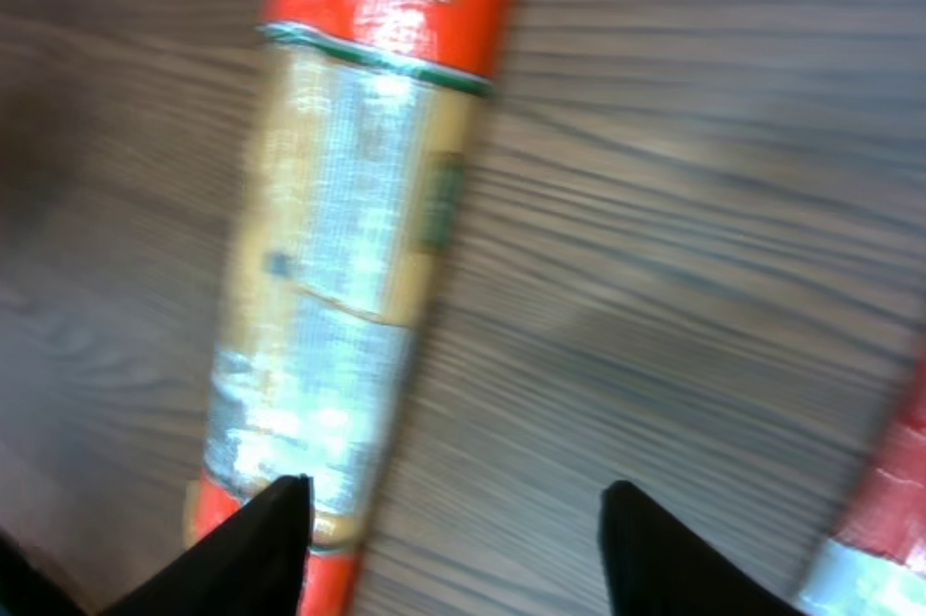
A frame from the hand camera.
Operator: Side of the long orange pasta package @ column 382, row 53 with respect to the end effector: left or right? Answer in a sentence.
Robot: For the long orange pasta package, it's left.
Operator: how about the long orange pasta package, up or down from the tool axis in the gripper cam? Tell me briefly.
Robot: Up, as the camera sees it.
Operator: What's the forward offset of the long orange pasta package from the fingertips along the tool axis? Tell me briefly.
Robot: Looks like 10.9 centimetres.
